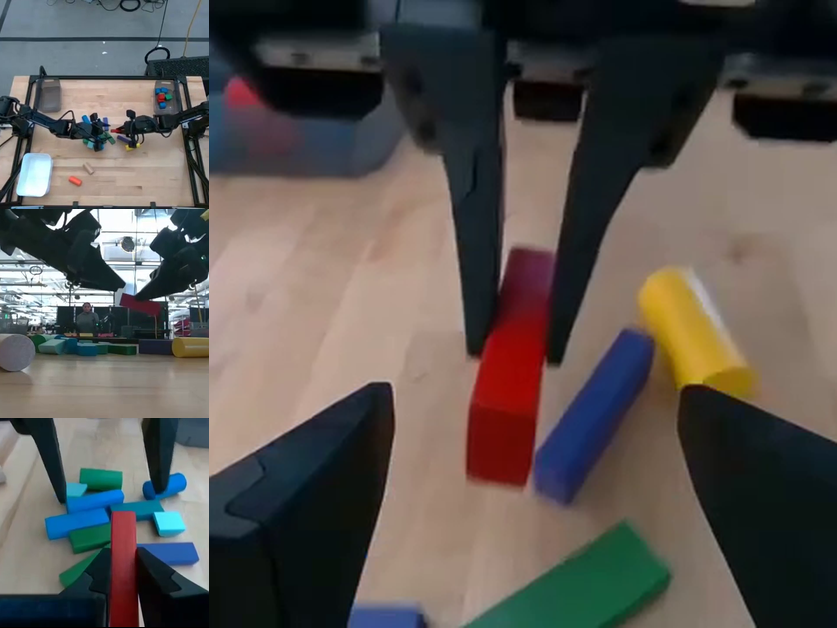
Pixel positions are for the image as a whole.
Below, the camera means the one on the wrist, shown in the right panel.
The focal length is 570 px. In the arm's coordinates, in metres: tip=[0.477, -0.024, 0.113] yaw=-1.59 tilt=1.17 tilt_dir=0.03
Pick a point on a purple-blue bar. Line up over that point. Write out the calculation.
Purple-blue bar: pixel (593, 412)
Going straight down, the gripper lands at: (539, 459)
Offset right in the picture ≈ 0.022 m
Offset up in the picture ≈ 0.068 m
Picture right, in the arm's axes = (cos(yaw), sin(yaw)) = (cos(-1.59), sin(-1.59)) = (-0.019, -1.000)
Picture up, in the arm's axes = (-sin(yaw), cos(yaw)) = (1.000, -0.019)
Move = offset right × picture right + offset up × picture up = 0.022 × (-0.019, -1.000) + 0.068 × (1.000, -0.019) = (0.068, -0.023) m
New position = tip + move = (0.477, -0.024) + (0.068, -0.023) = (0.545, -0.047) m
Distance to move = √(0.068² + (-0.023)²) = 0.072 m
Lined up before moving (within 0.02 m)? 0.072 ≥ 0.02, so no
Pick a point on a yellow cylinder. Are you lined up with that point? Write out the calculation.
Yellow cylinder: pixel (693, 330)
Going straight down, the gripper lands at: (539, 459)
Offset right in the picture ≈ 0.067 m
Offset up in the picture ≈ 0.099 m
Picture right, in the arm's axes = (cos(yaw), sin(yaw)) = (cos(-1.59), sin(-1.59)) = (-0.019, -1.000)
Picture up, in the arm's axes = (-sin(yaw), cos(yaw)) = (1.000, -0.019)
Move = offset right × picture right + offset up × picture up = 0.067 × (-0.019, -1.000) + 0.099 × (1.000, -0.019) = (0.098, -0.069) m
New position = tip + move = (0.477, -0.024) + (0.098, -0.069) = (0.575, -0.093) m
Distance to move = √(0.098² + (-0.069)²) = 0.120 m
Lined up (within 0.02 m)? 0.120 ≥ 0.02, so no
